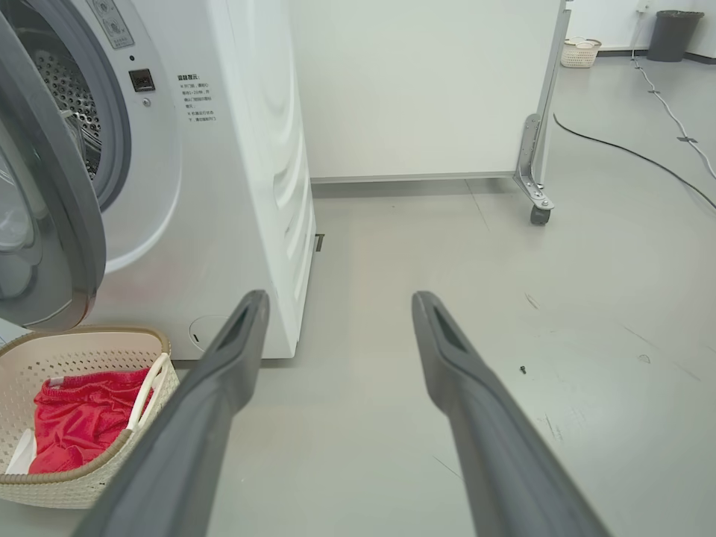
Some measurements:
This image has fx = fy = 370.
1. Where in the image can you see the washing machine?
<221, 150>
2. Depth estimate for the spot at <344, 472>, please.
49.2 cm
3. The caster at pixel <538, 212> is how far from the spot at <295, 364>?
72.1 cm
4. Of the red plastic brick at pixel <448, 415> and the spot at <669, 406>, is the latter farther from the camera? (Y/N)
not in frame
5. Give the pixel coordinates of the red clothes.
<86, 415>
